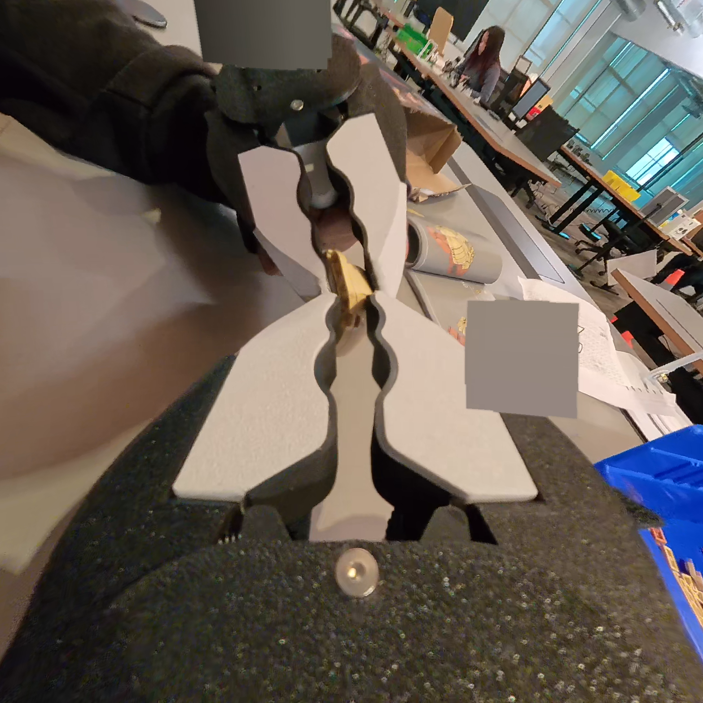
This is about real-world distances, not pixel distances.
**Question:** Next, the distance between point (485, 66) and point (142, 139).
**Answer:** 358.2 centimetres

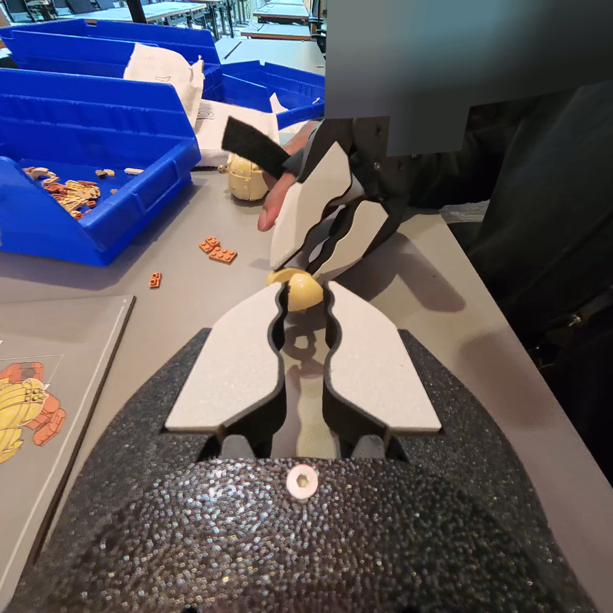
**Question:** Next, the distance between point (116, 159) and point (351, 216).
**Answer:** 37.1 centimetres

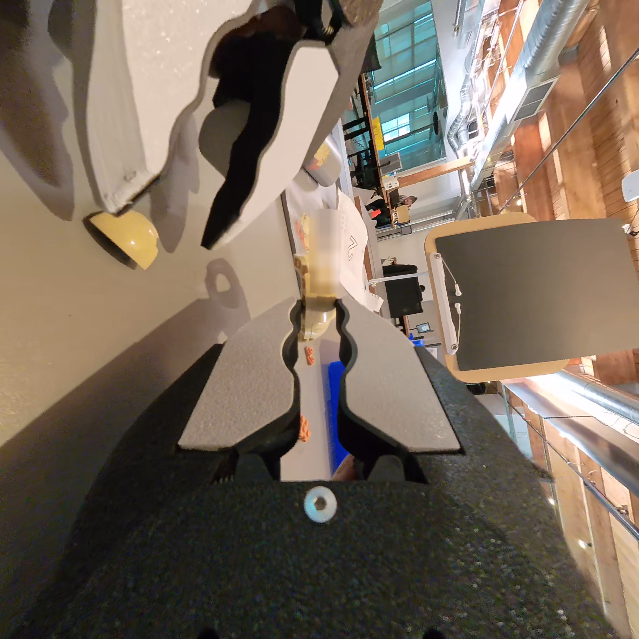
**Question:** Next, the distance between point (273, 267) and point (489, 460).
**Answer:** 18.9 centimetres

